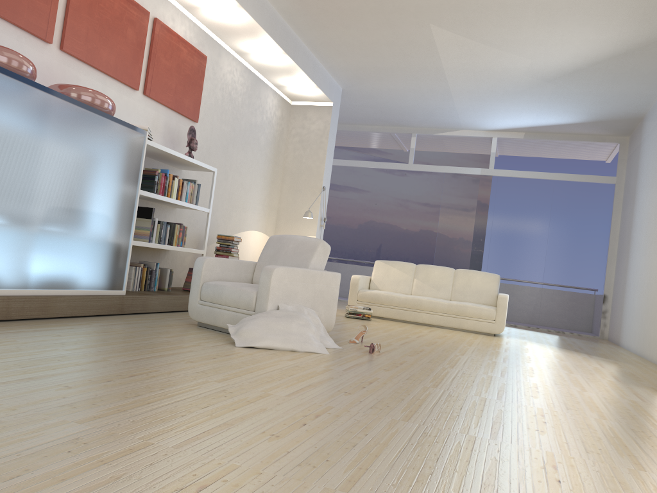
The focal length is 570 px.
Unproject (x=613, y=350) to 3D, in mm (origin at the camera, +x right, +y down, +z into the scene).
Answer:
(3880, 1413, 7759)

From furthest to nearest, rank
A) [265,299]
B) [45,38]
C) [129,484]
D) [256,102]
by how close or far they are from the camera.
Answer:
[256,102] > [45,38] > [265,299] > [129,484]

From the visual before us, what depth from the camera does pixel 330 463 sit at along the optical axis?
1760 millimetres

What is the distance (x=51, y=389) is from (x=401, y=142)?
420 inches

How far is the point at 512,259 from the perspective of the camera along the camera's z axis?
10.5 metres

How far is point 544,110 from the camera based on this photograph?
362 inches

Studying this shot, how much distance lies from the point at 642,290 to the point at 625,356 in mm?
1122

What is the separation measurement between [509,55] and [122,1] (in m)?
4.65

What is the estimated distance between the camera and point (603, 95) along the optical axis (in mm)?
8212

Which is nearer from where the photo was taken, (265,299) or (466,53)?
(265,299)

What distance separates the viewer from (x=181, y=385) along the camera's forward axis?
2527 millimetres

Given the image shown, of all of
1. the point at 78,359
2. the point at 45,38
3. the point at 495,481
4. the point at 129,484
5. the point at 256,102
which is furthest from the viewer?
the point at 256,102

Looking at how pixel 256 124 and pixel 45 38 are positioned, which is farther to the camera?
pixel 256 124

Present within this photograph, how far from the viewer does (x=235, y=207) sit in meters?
7.85

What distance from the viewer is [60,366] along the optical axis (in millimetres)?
2584

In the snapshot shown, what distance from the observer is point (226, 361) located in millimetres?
3257

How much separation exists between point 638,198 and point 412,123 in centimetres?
420

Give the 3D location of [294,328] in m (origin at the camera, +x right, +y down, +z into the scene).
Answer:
(-0.24, 0.59, 4.04)

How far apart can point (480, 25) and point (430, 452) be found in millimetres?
5720

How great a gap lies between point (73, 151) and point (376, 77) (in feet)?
18.3

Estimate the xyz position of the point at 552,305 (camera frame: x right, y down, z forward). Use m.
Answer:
(4.02, 1.07, 10.23)

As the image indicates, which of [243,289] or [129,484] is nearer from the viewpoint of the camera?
[129,484]

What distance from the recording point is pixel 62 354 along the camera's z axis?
9.37 feet
